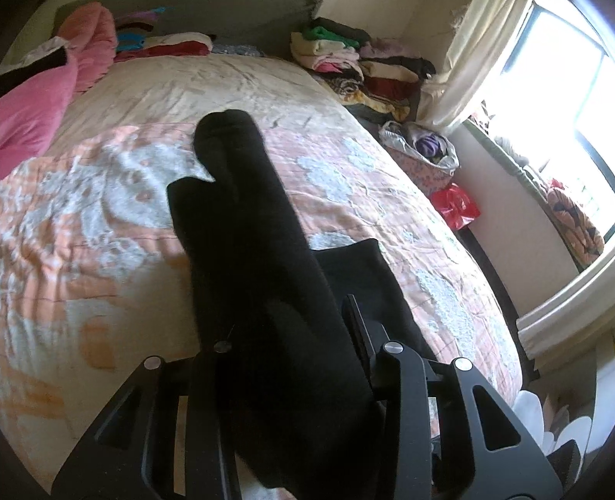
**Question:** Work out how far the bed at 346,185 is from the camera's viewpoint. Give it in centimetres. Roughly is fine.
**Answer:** 45

